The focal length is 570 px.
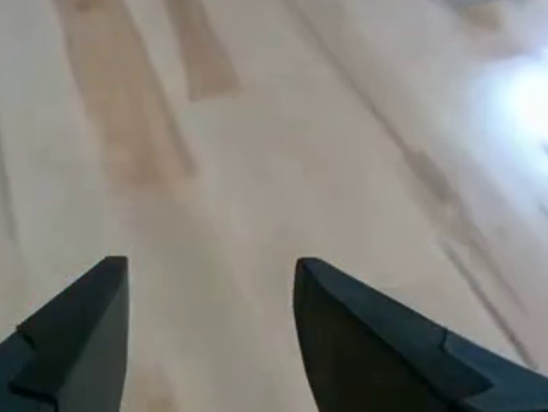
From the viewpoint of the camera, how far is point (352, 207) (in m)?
0.27

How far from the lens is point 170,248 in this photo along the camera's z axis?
24.0 centimetres

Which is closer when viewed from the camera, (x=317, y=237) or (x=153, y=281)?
(x=153, y=281)

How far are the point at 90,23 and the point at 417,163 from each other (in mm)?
199

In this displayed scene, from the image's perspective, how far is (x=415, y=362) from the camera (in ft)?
0.24

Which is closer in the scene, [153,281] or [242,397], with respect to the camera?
[242,397]

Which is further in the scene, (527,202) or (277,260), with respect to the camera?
(527,202)

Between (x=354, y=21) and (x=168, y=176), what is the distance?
16.4 cm

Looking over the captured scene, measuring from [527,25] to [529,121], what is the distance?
0.09m

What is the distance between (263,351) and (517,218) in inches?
5.39

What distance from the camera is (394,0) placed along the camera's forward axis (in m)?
0.37

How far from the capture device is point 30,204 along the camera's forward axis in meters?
0.24

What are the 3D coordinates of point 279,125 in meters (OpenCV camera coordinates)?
(0.001, -0.041, 0.294)

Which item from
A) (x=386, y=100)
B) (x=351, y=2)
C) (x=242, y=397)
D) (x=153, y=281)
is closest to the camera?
(x=242, y=397)

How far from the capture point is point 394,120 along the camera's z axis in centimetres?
30.7

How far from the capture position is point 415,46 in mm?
348

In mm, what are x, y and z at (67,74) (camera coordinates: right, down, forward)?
(-112, -72, 294)

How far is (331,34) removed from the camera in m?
0.34

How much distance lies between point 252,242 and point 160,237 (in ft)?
0.13

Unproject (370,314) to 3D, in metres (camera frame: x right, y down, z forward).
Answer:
(0.013, 0.016, 0.085)

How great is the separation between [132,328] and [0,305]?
54mm

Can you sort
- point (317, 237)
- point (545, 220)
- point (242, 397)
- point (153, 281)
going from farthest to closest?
1. point (545, 220)
2. point (317, 237)
3. point (153, 281)
4. point (242, 397)

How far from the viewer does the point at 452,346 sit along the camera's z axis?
77 millimetres
